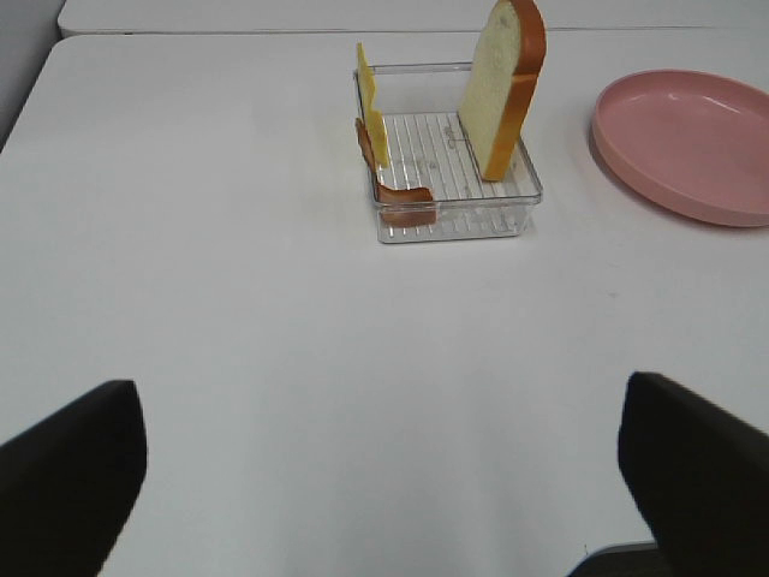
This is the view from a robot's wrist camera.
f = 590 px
Q1. is the slice located at column 508, row 59 more right than the gripper fingers
Write 1 for yes and 0 for no.
A1. 1

Q2. By how much should the gripper move forward to bring its tips level with the slice located at column 508, row 59? Round it.
A2. ~39cm

Q3. In the wrist-mounted camera's picture, how far above or below the tool's aim does the slice located at column 508, row 59 appear? Round it.
A3. 6cm up

